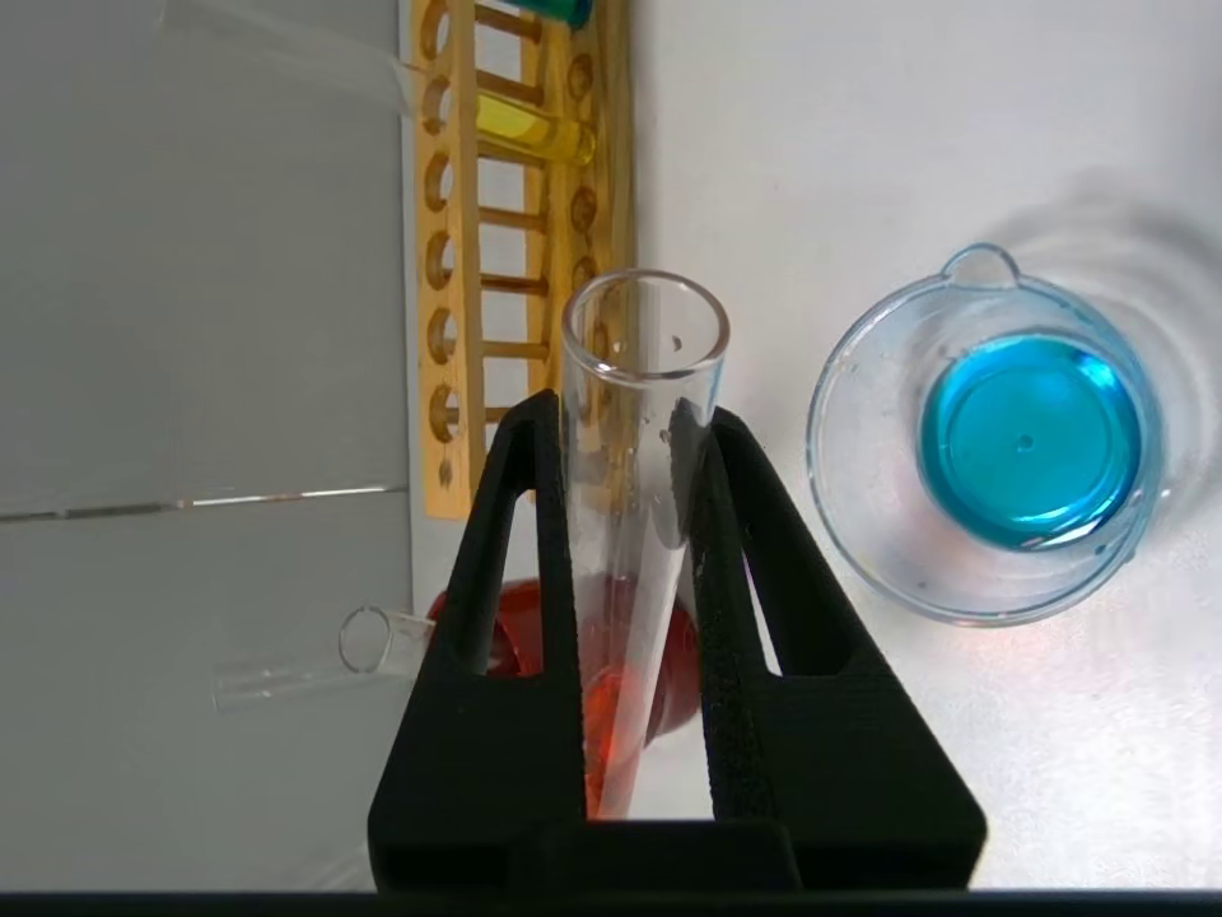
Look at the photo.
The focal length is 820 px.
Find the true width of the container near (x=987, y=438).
100 millimeters
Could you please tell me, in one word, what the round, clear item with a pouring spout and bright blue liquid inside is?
Beaker
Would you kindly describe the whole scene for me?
A black gripper is holding a clear, open-topped tube above a white surface. To the right is a clear beaker of bright blue liquid, and to the left is a wooden rack with a tube of yellow liquid in it and a blue-green tube near the top edge. A red object sits behind the gripper, with a clear glass tube near it.
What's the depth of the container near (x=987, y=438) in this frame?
237 millimeters
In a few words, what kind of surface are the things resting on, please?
A plain white surface
